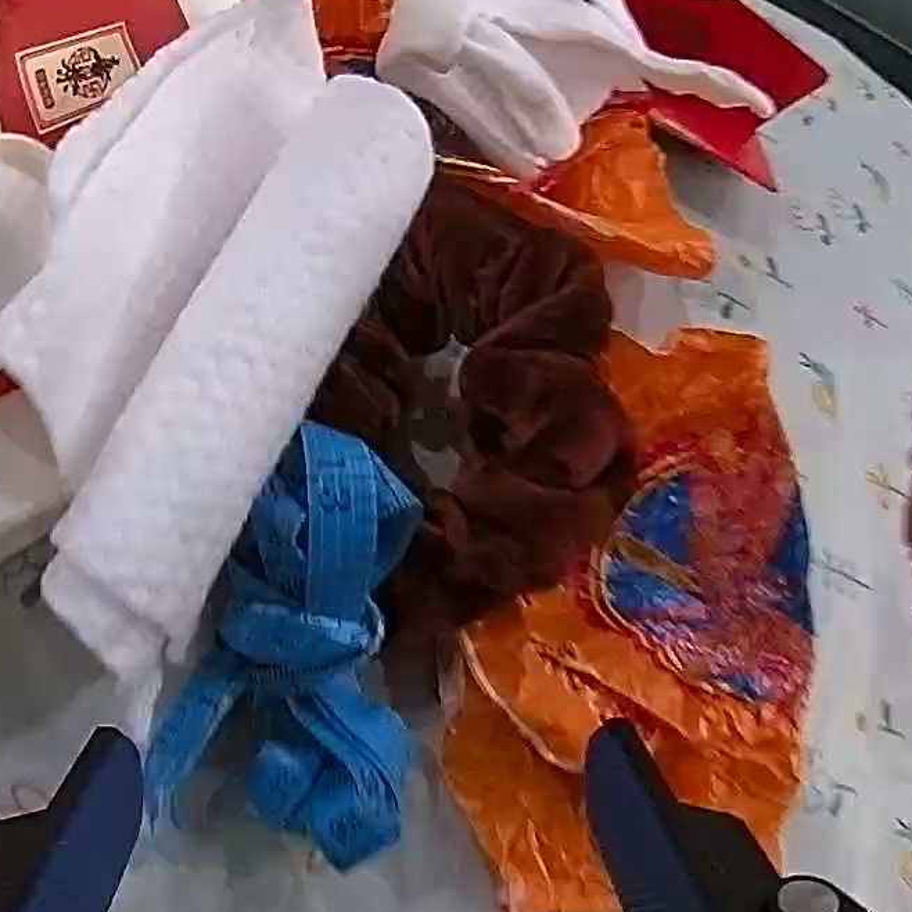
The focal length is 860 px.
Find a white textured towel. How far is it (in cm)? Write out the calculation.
Pixel: (219, 331)
Endpoints: (165, 339), (306, 411)
Size in pixels = √((306 − 165)² + (411 − 339)²) = 158 px
True size ≈ 2.3 cm
Depth = focal length × true size / size in pixels = 860 × 2.3 / 158 = 12.5 cm
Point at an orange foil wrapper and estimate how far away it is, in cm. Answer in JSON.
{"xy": [635, 636], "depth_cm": 16.0}
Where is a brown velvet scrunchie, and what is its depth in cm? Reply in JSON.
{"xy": [496, 387], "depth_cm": 14.7}
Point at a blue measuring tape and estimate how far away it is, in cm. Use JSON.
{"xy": [302, 692], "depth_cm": 14.1}
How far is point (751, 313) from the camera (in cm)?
22.8
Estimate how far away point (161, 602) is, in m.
0.109
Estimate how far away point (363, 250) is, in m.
0.124
